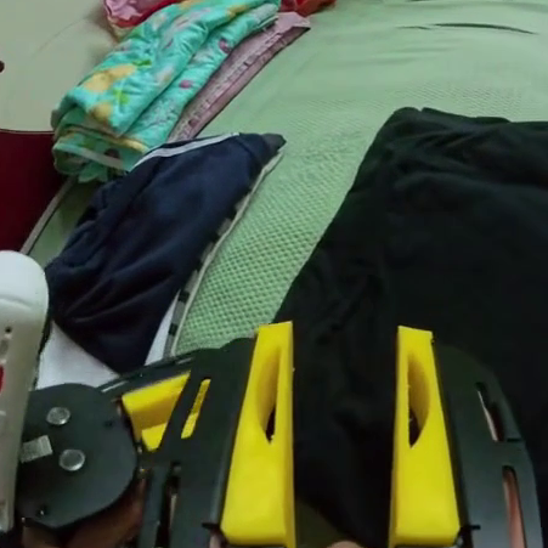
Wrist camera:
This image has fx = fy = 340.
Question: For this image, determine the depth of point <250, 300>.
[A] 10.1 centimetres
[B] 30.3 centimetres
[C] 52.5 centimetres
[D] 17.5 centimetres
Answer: [B] 30.3 centimetres

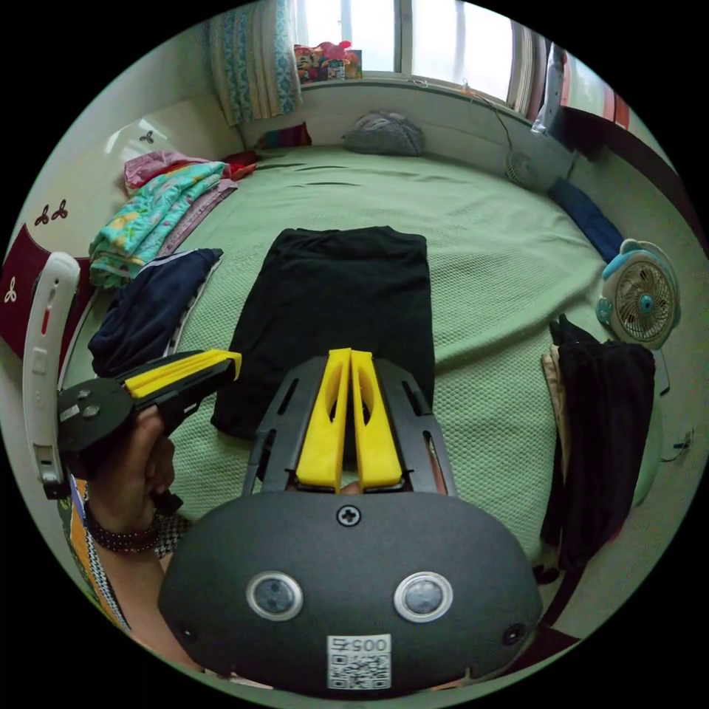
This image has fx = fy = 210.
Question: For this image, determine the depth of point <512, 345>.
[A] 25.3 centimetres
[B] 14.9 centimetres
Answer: [A] 25.3 centimetres

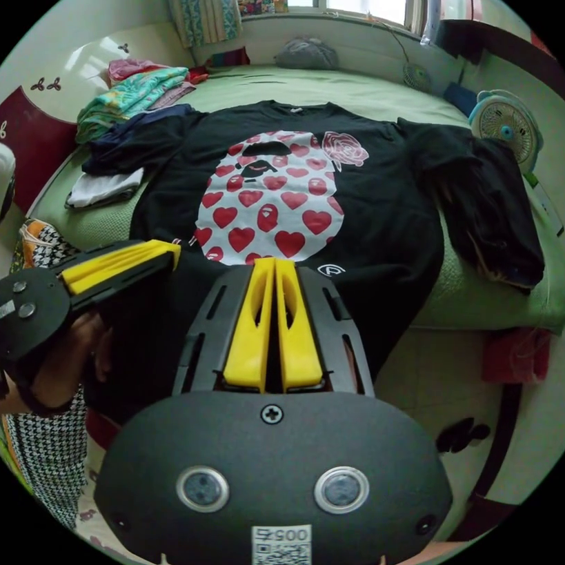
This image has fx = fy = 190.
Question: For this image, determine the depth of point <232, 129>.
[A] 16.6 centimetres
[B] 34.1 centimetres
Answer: [B] 34.1 centimetres

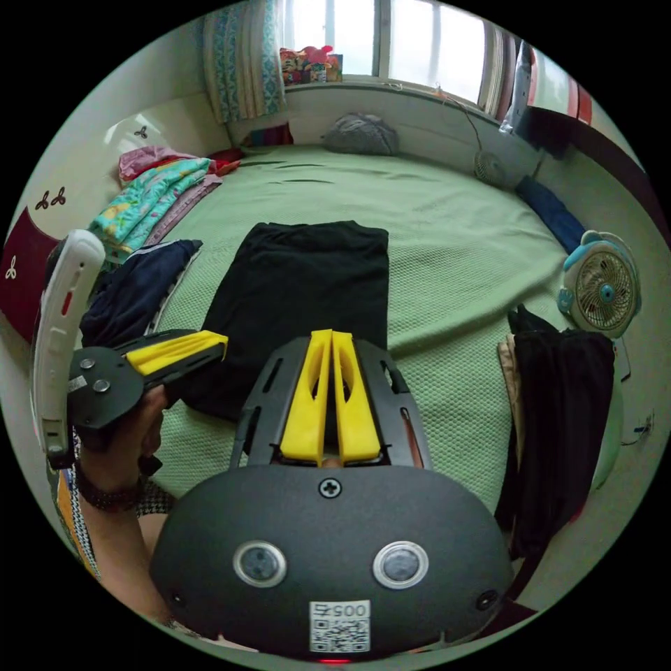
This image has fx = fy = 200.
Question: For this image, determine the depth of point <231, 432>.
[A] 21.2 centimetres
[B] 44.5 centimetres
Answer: [A] 21.2 centimetres

